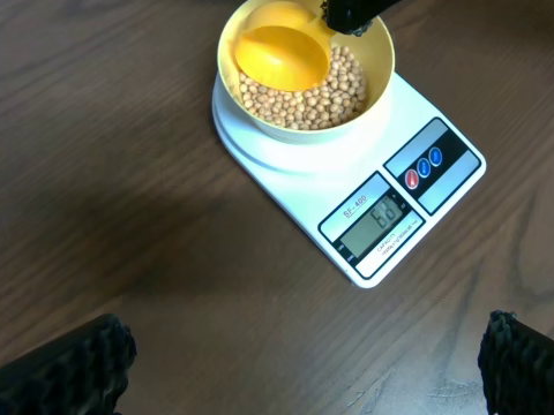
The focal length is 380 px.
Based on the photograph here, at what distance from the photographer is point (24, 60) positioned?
1.171ft

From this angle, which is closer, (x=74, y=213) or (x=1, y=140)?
(x=74, y=213)

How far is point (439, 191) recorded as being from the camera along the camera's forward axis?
0.287m

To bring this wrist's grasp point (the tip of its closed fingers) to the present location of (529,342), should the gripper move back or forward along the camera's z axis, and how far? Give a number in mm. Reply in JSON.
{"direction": "back", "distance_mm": 20}

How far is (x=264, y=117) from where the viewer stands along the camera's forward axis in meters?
0.279

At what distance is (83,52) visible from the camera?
358mm

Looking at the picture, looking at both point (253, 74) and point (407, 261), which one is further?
point (407, 261)

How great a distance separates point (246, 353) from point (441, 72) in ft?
0.983

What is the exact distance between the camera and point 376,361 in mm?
266

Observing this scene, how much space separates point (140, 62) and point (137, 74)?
0.041 feet

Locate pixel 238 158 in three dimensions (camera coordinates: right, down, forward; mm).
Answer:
(-29, -38, 292)

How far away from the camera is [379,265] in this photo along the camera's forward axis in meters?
0.272

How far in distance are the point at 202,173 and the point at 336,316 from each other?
157mm

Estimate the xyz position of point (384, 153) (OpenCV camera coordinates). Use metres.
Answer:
(0.086, -0.043, 0.292)

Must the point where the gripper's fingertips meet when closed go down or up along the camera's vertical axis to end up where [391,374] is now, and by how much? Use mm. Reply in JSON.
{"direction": "down", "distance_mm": 86}

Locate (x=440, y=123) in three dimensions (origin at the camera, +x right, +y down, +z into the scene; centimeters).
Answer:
(13.6, -7.0, 30.0)

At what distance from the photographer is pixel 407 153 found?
0.293 metres

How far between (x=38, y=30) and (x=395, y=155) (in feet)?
1.140

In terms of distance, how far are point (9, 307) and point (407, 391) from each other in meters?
0.295

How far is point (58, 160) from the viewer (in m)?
0.325

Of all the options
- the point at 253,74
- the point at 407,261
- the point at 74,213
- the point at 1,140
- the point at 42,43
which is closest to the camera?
the point at 253,74

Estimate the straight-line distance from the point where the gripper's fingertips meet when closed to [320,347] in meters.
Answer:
0.190

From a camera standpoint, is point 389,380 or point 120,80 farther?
point 120,80

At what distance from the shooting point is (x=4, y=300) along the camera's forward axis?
0.291 metres

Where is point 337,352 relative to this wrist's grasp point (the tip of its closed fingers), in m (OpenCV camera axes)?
(0.037, 0.071, 0.174)

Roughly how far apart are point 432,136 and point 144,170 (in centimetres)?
23.8

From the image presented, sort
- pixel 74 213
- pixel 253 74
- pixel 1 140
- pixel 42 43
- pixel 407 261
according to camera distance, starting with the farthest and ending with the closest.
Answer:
1. pixel 42 43
2. pixel 1 140
3. pixel 74 213
4. pixel 407 261
5. pixel 253 74
